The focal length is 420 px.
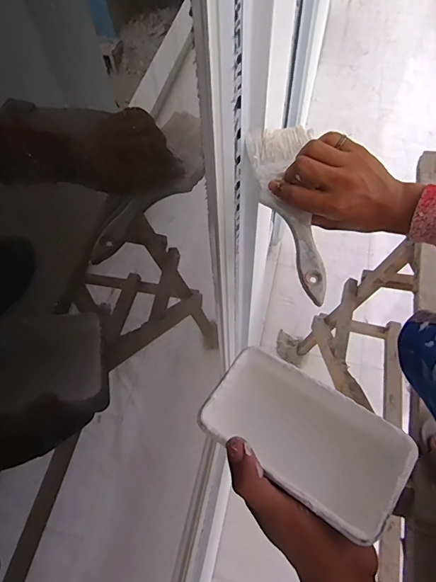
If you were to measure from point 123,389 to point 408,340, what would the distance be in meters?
2.10

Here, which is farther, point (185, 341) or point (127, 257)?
point (185, 341)

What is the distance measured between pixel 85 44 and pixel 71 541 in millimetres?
2196

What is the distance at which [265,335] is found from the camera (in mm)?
2056

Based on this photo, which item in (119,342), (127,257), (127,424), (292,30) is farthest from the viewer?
(127,424)

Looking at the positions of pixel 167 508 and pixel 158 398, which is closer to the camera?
pixel 167 508

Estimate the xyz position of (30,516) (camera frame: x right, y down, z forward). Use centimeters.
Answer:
(-58.6, 70.3, 129.3)

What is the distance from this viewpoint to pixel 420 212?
1.358 ft

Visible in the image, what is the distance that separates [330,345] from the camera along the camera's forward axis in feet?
4.10

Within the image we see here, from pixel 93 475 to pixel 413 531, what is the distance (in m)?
1.73

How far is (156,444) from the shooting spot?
7.455ft

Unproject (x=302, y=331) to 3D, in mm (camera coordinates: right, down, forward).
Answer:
(438, 207, 2150)

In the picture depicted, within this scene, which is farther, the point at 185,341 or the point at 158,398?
the point at 158,398

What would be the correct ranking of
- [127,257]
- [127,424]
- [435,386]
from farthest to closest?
[127,424], [127,257], [435,386]

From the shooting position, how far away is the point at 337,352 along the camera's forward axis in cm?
119.8

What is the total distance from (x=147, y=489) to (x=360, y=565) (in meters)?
2.04

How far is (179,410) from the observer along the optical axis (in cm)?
240.2

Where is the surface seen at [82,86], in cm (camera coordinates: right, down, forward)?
(-64.8, -97.6, 198.4)

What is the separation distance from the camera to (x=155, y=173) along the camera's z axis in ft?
1.50

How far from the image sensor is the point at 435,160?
99.0 centimetres

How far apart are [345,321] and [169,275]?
610 mm

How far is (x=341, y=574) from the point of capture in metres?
0.26

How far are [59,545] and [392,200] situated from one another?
191.4 centimetres
